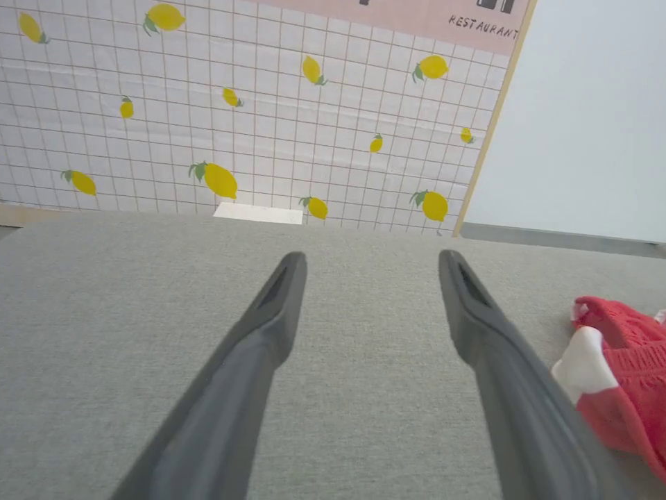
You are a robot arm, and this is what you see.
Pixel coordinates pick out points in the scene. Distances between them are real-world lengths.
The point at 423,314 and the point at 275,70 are 701 mm apart.
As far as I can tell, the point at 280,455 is 198 mm from the camera.
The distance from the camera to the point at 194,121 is 834 mm.
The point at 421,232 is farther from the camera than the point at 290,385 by 779 mm.
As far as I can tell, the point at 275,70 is 779 mm from the camera.
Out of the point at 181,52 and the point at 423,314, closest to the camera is the point at 423,314.
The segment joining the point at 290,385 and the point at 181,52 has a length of 801 mm.
